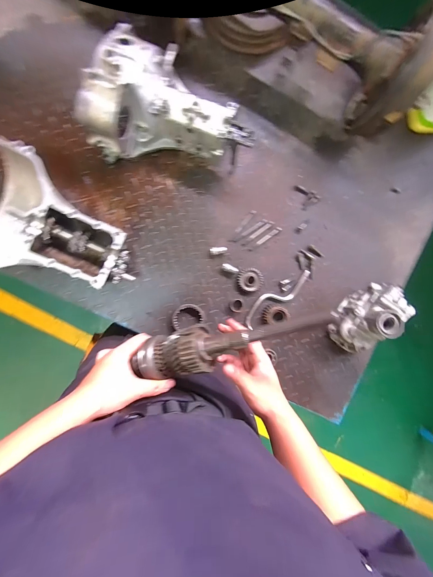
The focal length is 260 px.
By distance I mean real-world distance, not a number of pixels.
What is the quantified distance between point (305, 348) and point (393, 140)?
65.2cm

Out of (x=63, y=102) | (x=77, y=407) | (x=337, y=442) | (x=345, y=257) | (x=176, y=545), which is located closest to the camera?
(x=176, y=545)

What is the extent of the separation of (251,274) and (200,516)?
56.2cm

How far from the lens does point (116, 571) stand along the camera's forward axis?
16.5 centimetres

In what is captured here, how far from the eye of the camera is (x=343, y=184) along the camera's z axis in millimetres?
770

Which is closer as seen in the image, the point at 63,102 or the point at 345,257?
the point at 63,102

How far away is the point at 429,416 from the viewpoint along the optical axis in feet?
5.10

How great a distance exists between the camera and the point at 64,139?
65.4 centimetres

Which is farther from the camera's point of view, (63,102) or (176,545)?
(63,102)

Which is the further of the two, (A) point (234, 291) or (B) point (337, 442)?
(B) point (337, 442)

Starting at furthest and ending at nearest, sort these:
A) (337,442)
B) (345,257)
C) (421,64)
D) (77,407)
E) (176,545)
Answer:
(337,442) → (345,257) → (421,64) → (77,407) → (176,545)

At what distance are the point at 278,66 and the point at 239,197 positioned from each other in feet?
1.25

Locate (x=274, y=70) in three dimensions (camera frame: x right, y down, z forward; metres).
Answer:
(0.163, -0.613, 0.732)

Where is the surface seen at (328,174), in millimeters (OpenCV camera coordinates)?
(327, -333, 761)

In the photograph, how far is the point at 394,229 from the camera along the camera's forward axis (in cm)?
78.4

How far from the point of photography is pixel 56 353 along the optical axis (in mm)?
1828

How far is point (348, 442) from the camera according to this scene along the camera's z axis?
1.59 metres

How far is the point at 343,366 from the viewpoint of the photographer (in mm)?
771

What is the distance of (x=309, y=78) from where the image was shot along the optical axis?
727mm

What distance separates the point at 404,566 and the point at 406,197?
833 mm

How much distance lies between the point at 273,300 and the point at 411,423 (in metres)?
1.55

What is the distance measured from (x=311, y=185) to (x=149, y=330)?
61.9cm

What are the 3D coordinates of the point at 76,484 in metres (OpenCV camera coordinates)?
(-0.121, 0.170, 0.225)
